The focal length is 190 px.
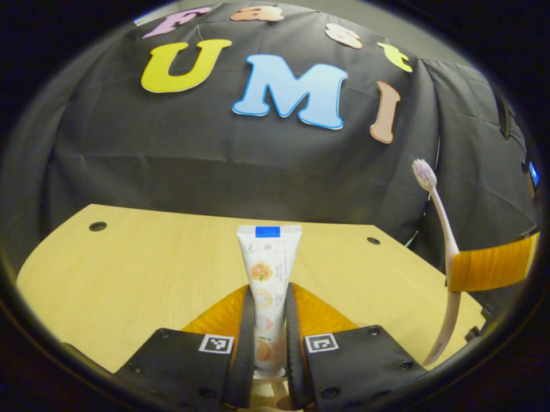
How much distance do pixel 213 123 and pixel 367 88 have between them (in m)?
0.59

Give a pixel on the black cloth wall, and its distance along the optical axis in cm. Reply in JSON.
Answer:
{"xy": [223, 166], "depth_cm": 55.8}

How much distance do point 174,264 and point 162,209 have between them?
34.7 centimetres

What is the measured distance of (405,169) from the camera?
662 mm

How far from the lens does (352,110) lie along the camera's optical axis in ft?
1.77

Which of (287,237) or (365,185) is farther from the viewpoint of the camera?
(365,185)

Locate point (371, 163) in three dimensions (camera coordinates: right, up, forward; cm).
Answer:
(38.3, 19.4, 63.9)

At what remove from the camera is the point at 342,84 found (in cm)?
49.7

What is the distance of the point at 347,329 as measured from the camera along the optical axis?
6.8 cm

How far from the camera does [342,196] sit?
673 mm

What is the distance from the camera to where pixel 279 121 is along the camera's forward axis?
53.4cm

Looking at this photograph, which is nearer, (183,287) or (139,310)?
(139,310)

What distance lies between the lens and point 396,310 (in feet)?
0.88

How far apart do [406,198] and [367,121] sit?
462 mm

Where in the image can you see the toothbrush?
(450,249)

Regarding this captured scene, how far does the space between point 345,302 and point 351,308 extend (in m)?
0.02

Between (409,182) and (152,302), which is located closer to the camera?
(152,302)

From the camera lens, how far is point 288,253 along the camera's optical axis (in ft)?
0.35

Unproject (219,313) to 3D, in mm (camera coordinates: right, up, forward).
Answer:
(-33, -74, 90)

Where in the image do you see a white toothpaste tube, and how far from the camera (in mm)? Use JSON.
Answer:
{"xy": [268, 269], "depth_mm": 106}
